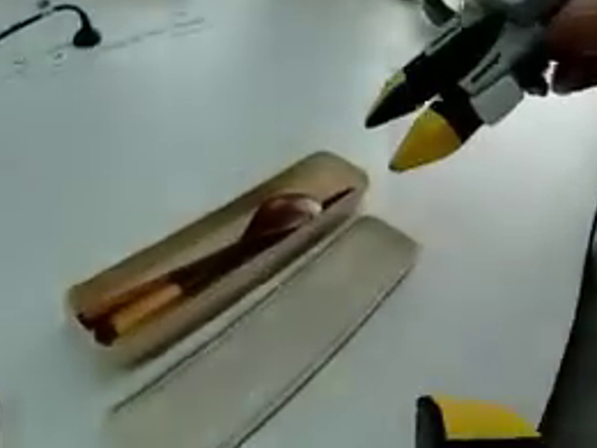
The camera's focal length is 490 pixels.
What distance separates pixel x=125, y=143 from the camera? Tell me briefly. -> Depth: 389 mm.
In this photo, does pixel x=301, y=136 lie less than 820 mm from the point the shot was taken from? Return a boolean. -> True
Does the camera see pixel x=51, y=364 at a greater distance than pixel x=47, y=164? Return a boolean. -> False
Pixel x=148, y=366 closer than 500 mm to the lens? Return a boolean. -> True
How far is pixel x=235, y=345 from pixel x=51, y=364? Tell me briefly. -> Around 103 mm.
